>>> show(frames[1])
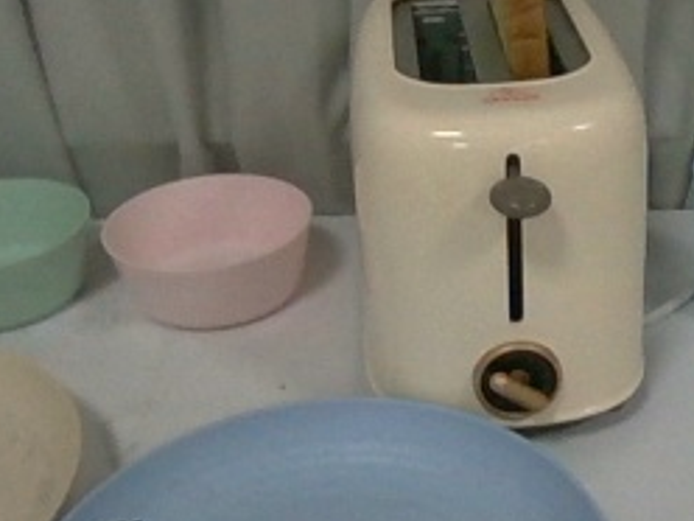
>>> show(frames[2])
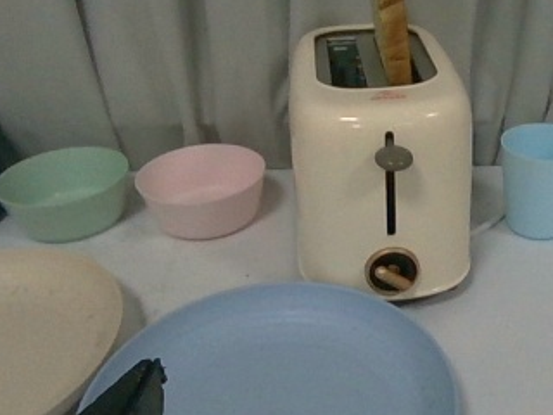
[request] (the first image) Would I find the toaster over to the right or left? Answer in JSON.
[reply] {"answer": "right"}
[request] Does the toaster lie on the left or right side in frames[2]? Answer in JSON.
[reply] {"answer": "right"}
